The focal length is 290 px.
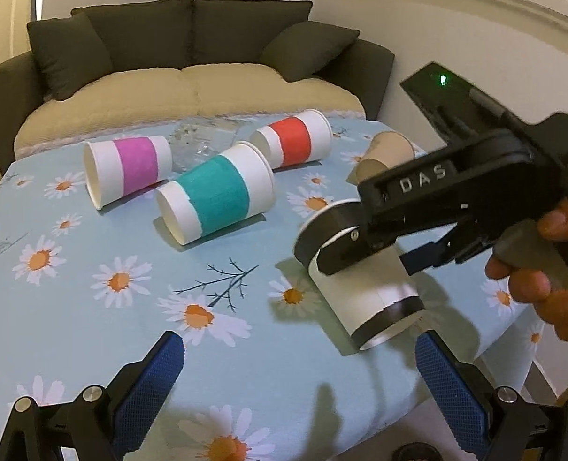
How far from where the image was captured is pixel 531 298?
102mm

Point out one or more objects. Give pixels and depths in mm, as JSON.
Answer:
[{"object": "daisy tablecloth", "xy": [65, 315], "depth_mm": 169}, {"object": "dark sofa", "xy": [192, 48], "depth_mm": 1014}]

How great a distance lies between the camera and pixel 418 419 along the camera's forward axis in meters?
0.510

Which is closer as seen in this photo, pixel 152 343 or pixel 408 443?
pixel 152 343

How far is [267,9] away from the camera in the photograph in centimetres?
98.6

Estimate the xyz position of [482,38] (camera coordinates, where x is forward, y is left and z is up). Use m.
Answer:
(0.531, -0.537, 0.558)

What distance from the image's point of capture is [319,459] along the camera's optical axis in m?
0.137

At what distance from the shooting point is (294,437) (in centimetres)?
13.7

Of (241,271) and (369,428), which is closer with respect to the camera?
(369,428)

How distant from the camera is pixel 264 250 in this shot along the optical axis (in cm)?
25.4

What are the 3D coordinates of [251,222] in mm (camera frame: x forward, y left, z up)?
(280, 31, 8)

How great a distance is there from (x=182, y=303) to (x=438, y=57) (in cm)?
95.2

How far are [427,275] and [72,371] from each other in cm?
31.3

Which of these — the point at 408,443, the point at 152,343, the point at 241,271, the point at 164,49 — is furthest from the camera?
the point at 164,49

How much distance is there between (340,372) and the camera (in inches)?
6.86

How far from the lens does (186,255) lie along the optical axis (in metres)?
0.235

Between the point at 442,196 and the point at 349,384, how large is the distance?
0.132m

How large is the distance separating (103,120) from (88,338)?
0.670m
